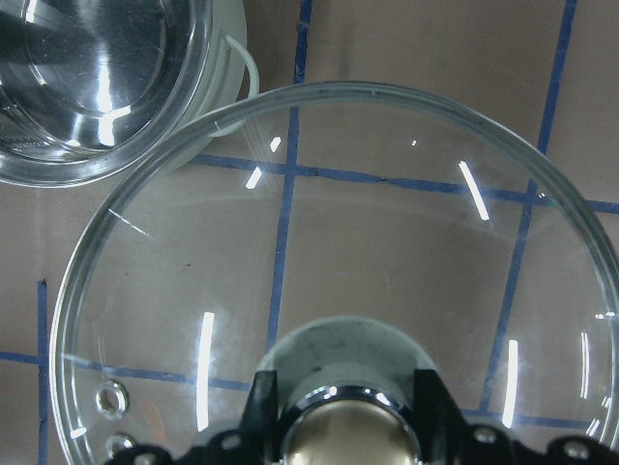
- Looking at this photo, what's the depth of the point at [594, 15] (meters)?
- 0.402 meters
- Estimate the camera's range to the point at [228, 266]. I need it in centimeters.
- 44.4 centimeters
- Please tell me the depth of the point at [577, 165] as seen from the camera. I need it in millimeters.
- 428 millimeters
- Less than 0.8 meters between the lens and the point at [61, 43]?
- yes
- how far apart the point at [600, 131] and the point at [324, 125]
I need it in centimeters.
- 25.9 centimeters
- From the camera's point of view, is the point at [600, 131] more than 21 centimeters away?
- yes
